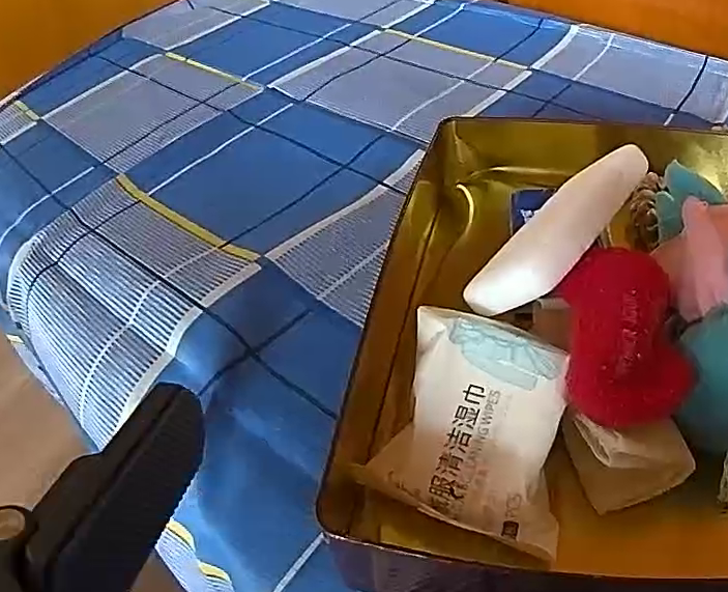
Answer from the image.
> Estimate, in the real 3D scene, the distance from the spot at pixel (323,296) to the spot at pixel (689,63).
Close to 39.8 centimeters.
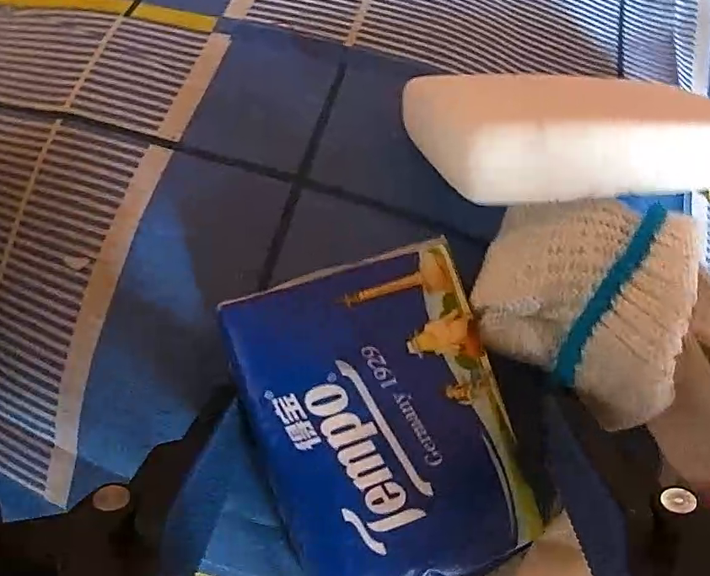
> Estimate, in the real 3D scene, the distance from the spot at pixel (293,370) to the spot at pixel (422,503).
Close to 3.8 centimeters.
